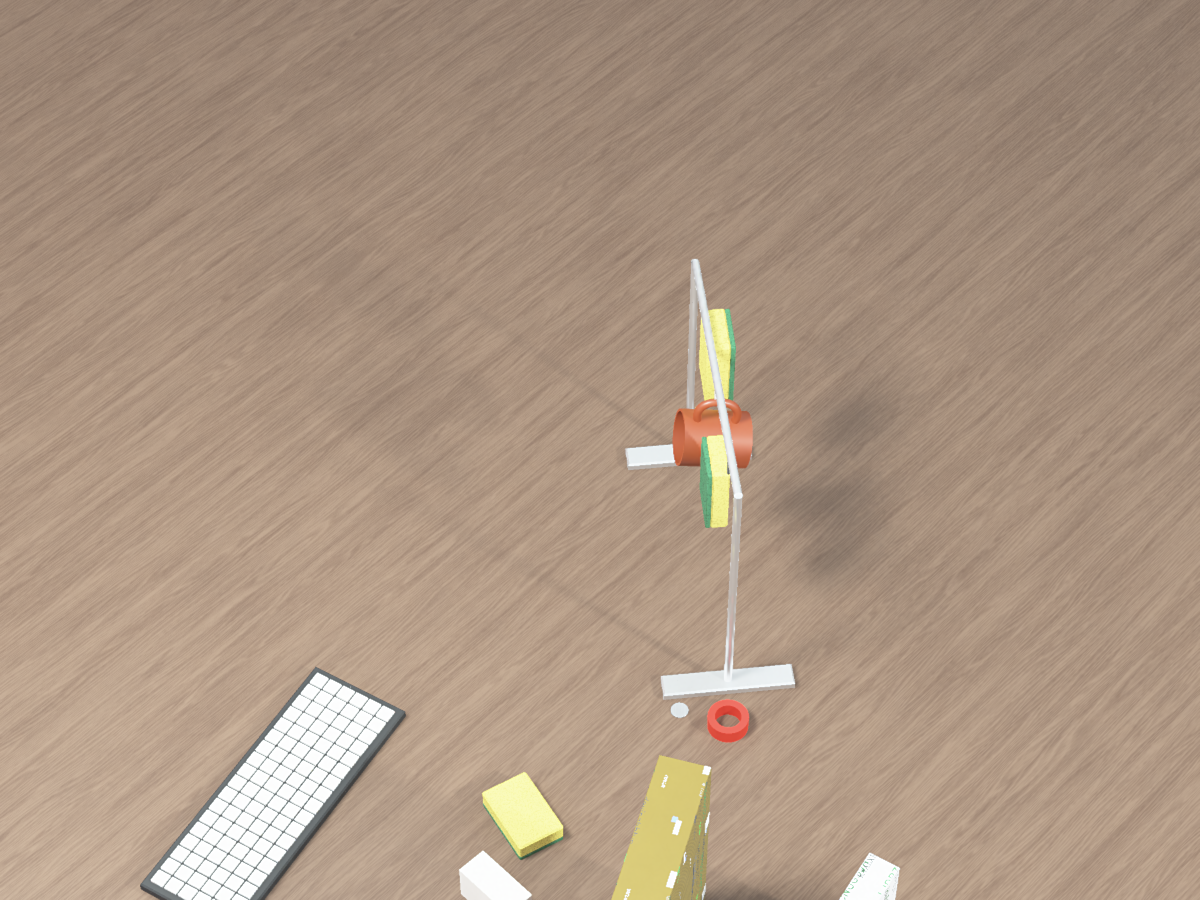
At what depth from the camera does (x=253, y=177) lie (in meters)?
4.157

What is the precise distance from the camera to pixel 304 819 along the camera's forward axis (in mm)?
3453

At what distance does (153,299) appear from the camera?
4.007 meters

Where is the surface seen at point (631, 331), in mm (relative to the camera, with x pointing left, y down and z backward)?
(-42, -159, -3969)

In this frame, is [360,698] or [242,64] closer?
[360,698]

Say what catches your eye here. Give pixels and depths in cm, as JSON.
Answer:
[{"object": "sponge", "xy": [522, 816], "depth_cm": 344.4}]

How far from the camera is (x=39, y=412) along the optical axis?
387.7 centimetres

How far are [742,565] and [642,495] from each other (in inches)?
6.61

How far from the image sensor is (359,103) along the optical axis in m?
4.253

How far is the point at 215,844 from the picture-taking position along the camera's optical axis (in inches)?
135.16

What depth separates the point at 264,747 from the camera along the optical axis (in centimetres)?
351.8

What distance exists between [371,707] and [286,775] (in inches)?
5.36

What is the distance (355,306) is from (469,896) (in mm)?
947

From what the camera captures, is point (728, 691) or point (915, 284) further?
point (915, 284)

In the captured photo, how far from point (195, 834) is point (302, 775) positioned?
0.145m

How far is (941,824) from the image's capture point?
346.8 cm

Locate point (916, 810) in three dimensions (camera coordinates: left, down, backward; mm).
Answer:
(-371, 423, -3481)
